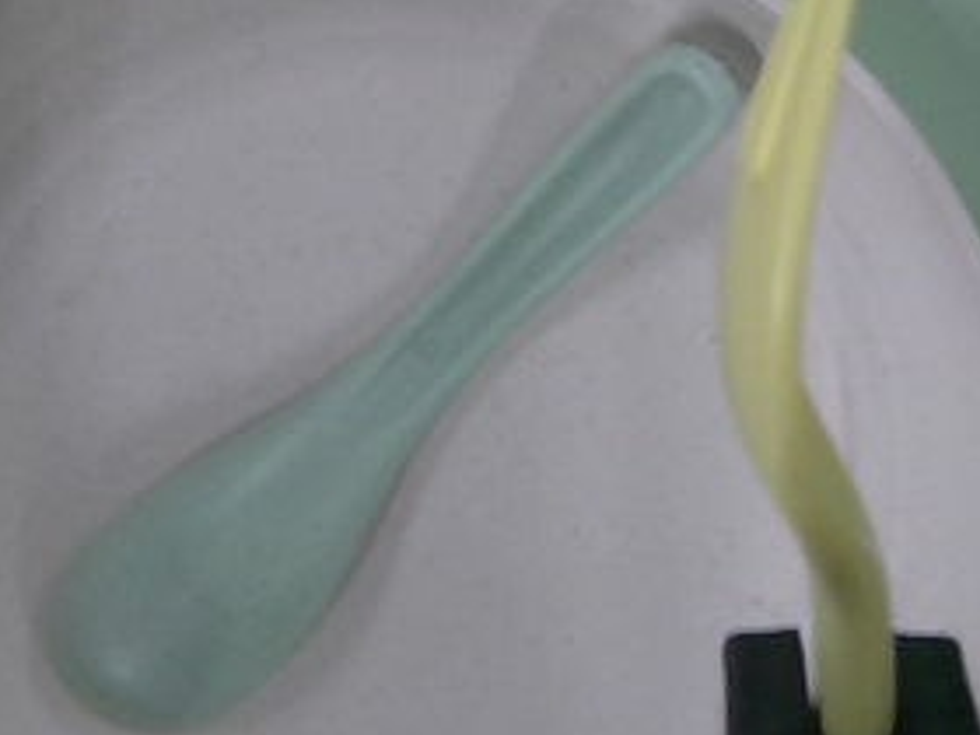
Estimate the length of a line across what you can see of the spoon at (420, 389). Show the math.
Physical size ≈ 14.7 cm
Edge pixels: (80, 698), (736, 103)
Size in pixels = √((736 - 80)² + (698 - 103)²) = 886 px
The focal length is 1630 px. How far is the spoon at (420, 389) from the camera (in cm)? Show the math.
Distance = focal length · physical size / size in pixels = 1630 · 14.7 / 886 = 27.0 cm
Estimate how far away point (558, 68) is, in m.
0.25
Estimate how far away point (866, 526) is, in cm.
16.1
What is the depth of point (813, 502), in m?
0.16
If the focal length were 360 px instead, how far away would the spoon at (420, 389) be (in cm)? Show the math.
Distance = focal length · physical size / size in pixels = 360 · 14.7 / 886 = 6.0 cm
